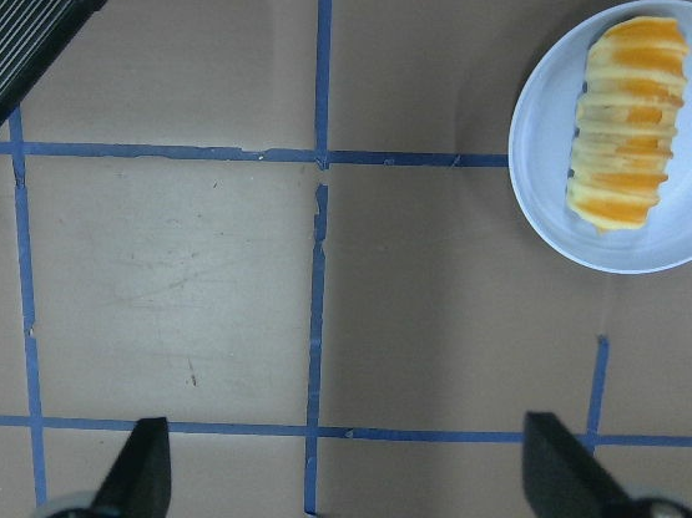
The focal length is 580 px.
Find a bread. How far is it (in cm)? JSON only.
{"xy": [630, 103], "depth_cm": 39.2}
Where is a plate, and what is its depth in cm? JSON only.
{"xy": [544, 120], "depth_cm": 43.5}
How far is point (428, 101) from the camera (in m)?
0.44
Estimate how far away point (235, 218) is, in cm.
46.1
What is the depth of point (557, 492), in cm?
12.5
